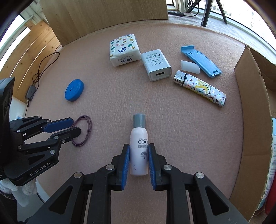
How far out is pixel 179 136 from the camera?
0.122 meters

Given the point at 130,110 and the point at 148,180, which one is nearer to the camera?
the point at 148,180

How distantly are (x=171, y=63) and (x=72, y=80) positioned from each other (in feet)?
0.745

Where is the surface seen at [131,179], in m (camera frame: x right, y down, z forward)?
(-0.009, 0.076, 0.121)

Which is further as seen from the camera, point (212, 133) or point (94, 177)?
point (212, 133)

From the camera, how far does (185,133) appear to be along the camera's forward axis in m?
0.120

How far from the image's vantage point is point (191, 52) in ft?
0.481

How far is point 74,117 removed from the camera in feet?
0.570

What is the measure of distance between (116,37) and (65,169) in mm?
341

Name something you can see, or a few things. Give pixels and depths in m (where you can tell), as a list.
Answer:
- small white translucent cap [190,66]: 0.133 m
- open brown cardboard box [250,103]
- grey cap [139,121]: 0.123 m
- round blue plastic case [74,90]: 0.178 m
- white USB wall charger [156,65]: 0.133 m

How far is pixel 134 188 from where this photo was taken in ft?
0.381

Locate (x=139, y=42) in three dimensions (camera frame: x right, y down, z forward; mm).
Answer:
(2, -174, 192)

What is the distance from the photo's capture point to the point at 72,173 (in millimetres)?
143

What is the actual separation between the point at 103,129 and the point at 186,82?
0.135 meters

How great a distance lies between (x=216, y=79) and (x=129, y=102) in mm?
145

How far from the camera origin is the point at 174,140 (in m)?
0.122

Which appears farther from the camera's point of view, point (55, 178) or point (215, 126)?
point (55, 178)

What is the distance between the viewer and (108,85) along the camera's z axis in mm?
172
